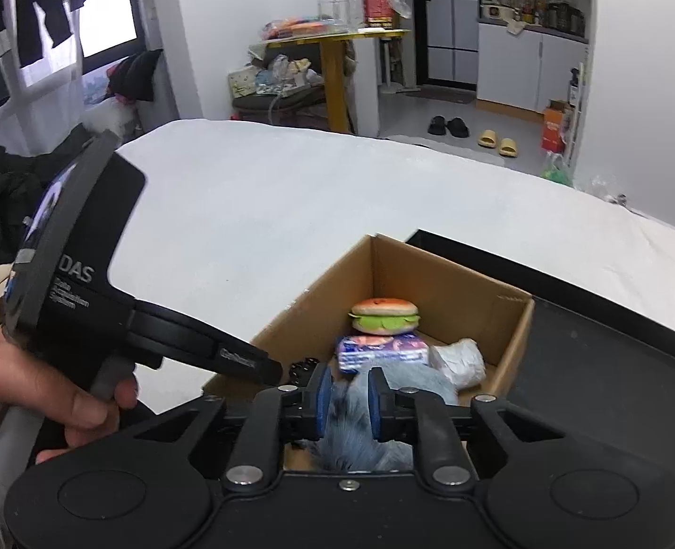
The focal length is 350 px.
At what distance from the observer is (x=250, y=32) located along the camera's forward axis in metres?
1.395

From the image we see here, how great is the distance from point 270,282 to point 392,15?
99.2 cm

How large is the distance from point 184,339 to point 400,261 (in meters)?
0.202

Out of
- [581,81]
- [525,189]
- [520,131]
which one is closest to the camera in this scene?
[525,189]

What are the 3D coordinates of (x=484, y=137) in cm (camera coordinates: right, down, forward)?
(79.8, -76.0, 172.3)

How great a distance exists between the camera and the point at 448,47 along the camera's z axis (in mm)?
2508

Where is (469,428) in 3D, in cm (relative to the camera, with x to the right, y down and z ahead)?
(3.5, 4.0, 8.2)

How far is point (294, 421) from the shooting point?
89mm

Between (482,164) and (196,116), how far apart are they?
138.5 cm

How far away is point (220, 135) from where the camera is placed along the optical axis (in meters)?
0.923

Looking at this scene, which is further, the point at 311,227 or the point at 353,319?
the point at 311,227

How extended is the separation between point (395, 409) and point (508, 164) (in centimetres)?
178.7

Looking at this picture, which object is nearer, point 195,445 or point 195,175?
point 195,445

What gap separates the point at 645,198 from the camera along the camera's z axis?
1037mm

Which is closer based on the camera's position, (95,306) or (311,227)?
(95,306)

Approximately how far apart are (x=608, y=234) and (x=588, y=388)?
1.045 ft

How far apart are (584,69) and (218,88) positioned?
1.671m

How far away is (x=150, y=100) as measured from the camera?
5.613 feet

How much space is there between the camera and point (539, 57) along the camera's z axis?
1772 mm

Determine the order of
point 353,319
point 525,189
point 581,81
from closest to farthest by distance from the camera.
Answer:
point 353,319 → point 525,189 → point 581,81

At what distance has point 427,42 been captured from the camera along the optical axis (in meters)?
2.584

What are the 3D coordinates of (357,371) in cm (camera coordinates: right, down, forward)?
(1.5, 7.4, 26.4)

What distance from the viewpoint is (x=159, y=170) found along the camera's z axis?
79.8 cm
